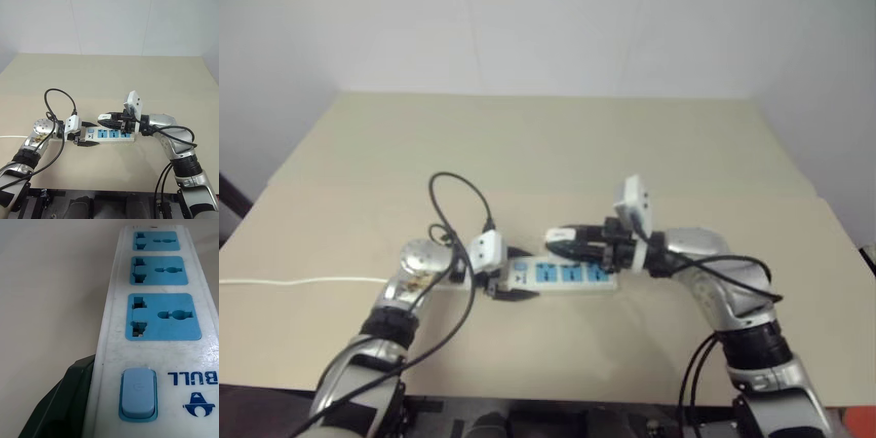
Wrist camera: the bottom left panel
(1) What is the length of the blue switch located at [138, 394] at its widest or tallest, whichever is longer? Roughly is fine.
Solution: approx. 0.02 m
